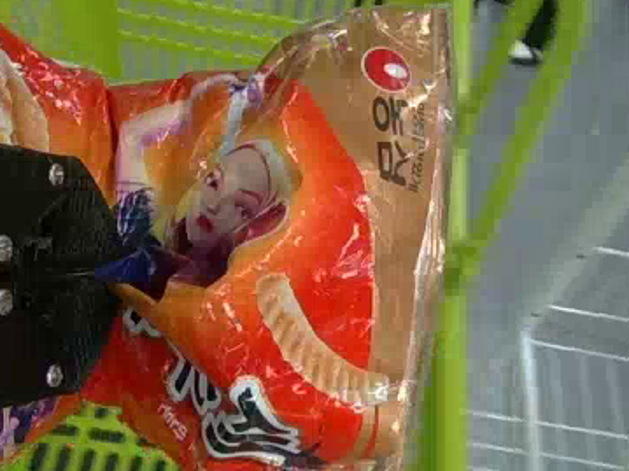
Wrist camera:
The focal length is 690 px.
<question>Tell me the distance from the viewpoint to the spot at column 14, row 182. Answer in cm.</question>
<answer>12.9 cm</answer>
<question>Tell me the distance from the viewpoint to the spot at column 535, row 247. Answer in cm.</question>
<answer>153.9 cm</answer>
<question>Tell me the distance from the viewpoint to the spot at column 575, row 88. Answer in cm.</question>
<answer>192.6 cm</answer>
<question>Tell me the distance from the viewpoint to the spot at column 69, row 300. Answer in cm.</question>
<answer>14.4 cm</answer>
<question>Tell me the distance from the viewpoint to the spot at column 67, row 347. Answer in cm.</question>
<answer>14.3 cm</answer>
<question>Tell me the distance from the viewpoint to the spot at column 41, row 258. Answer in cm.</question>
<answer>13.8 cm</answer>
